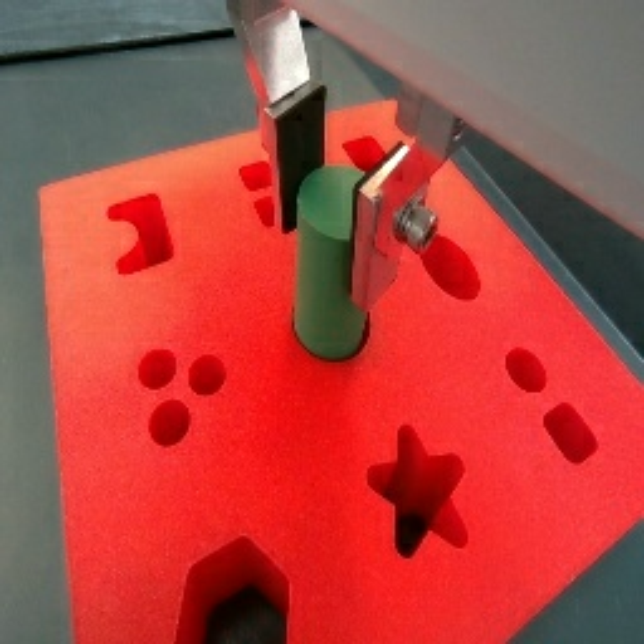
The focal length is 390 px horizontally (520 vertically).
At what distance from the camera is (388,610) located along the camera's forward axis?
121 mm

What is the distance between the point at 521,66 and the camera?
0.198 ft

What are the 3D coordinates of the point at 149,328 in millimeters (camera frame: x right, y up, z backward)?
(-70, -2, -166)

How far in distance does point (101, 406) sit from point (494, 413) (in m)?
0.154

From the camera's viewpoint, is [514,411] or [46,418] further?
[46,418]

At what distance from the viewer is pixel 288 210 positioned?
14.9 cm

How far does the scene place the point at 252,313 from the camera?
173mm

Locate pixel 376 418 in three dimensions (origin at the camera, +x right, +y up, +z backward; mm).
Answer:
(24, -28, -153)

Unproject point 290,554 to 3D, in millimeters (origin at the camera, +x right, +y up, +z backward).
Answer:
(-8, -57, -127)

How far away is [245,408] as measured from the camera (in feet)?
0.496

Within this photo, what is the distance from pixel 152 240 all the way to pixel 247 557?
0.454 ft

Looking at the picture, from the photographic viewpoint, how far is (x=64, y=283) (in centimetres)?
17.4

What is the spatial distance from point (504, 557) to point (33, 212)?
1.041 ft

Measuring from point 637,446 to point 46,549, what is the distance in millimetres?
252

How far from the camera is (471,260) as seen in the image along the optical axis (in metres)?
0.201

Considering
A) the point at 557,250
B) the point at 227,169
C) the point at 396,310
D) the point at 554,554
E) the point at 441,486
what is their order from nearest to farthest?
the point at 554,554
the point at 441,486
the point at 396,310
the point at 227,169
the point at 557,250

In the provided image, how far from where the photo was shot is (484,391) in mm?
163

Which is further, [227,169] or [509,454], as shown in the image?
[227,169]

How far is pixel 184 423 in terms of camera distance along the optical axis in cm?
15.4

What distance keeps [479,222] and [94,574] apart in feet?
0.691

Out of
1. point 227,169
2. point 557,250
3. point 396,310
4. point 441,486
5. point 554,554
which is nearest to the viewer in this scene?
point 554,554

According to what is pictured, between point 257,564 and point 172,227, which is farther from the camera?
point 172,227
